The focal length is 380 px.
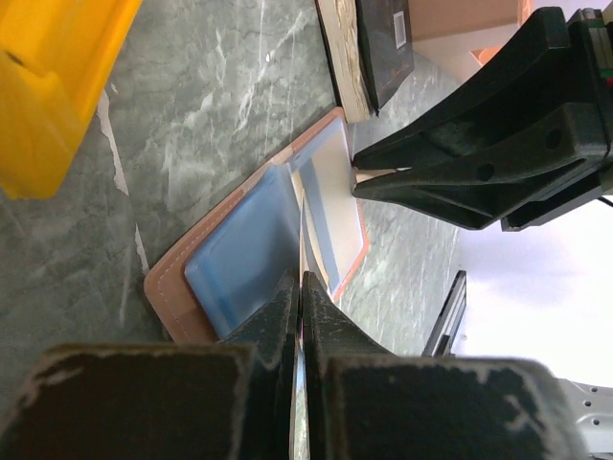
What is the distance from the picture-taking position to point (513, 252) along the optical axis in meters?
0.67

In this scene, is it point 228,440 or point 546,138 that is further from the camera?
point 546,138

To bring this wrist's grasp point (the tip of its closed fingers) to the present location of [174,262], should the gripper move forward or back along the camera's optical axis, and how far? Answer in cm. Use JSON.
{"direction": "back", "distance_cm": 2.2}

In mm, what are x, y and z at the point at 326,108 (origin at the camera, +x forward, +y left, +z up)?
(217, -12, 71)

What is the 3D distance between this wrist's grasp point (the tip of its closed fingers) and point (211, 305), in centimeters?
3.9

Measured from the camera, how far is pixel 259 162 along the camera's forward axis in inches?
6.63

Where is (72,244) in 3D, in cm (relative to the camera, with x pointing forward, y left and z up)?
(10.2, 6.4, -0.3)

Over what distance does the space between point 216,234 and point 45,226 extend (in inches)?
2.15

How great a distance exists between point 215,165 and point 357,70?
0.364 feet

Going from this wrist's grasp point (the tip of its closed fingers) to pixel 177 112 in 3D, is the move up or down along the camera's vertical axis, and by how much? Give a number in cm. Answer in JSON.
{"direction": "up", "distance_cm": 6.0}

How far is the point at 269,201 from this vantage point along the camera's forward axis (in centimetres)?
16.2

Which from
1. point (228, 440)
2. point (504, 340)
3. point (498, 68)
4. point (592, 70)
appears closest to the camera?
point (228, 440)

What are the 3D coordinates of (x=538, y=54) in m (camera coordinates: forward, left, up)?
(0.150, -0.094, 0.072)

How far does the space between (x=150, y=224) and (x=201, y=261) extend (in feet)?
0.07

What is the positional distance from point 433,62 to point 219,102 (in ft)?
1.18

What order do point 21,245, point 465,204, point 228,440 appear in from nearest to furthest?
point 228,440 → point 21,245 → point 465,204

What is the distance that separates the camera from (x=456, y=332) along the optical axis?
66.2 centimetres

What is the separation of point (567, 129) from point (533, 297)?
653mm

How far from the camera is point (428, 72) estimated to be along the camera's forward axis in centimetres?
40.6

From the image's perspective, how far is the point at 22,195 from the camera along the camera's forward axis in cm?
6.6

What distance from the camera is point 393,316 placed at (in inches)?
13.82

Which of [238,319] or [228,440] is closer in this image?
[228,440]

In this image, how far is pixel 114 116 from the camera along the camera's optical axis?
4.31 inches

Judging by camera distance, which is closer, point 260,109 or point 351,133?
point 260,109

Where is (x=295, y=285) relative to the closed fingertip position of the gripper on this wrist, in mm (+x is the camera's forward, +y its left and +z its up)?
(-21, 5, 1)

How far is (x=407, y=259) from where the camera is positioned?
1.245 feet
